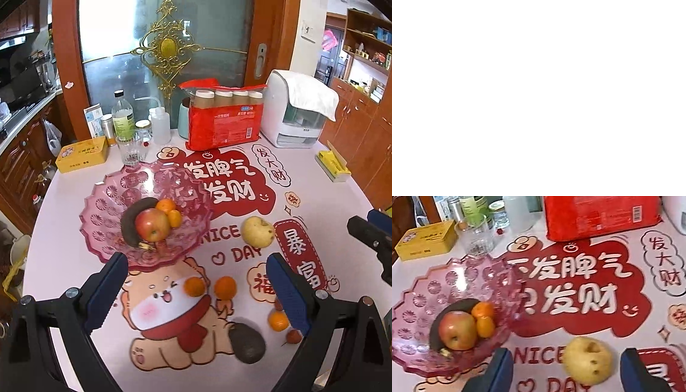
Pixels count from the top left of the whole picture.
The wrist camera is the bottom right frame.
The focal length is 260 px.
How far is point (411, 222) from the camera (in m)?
1.67
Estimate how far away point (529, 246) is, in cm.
63.0
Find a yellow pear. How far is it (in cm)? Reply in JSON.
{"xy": [589, 359], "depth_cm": 33.2}
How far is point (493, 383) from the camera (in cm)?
9.1
